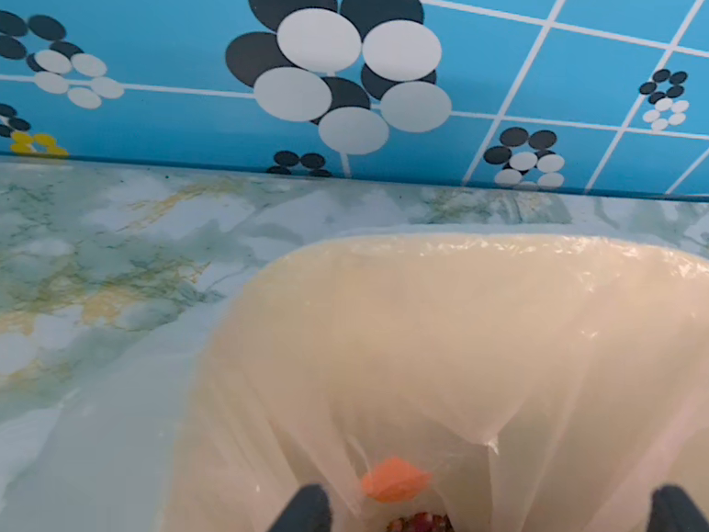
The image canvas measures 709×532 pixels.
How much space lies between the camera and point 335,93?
0.472m

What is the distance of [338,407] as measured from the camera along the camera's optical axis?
25.4 cm

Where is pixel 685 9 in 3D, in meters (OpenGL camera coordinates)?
(0.229, 0.166, -0.375)

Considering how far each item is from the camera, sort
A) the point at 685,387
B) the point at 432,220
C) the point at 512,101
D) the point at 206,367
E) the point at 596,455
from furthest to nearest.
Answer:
the point at 432,220, the point at 512,101, the point at 596,455, the point at 685,387, the point at 206,367

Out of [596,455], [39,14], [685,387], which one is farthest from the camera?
[39,14]

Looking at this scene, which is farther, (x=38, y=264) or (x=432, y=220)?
(x=432, y=220)

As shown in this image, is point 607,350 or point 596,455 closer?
point 607,350

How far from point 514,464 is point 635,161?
1.123ft

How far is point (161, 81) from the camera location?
0.468 metres

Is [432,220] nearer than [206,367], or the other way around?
[206,367]

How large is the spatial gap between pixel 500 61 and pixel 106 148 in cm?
32.2

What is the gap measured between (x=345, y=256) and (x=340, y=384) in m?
0.060

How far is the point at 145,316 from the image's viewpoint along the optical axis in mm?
469

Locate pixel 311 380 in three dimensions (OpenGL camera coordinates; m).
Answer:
(-0.012, -0.036, -0.232)

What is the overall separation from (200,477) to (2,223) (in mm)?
379

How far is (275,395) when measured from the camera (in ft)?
0.705

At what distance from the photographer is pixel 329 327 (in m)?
0.224

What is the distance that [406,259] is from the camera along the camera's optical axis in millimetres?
210

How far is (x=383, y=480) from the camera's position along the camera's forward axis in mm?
312

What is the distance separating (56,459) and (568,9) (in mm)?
361

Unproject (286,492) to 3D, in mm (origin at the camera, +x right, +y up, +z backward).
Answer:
(-19, -67, -223)

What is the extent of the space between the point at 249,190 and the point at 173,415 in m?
0.351

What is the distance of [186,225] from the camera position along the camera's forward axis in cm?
49.9
